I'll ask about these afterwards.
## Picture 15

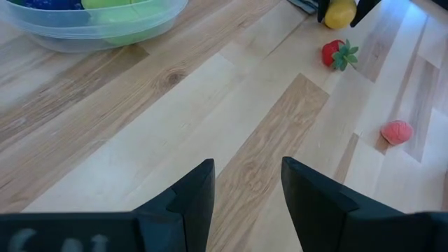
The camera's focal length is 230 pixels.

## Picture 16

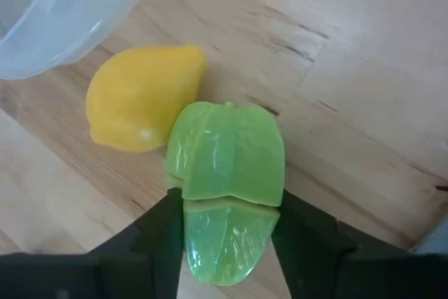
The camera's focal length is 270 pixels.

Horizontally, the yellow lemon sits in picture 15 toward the right.
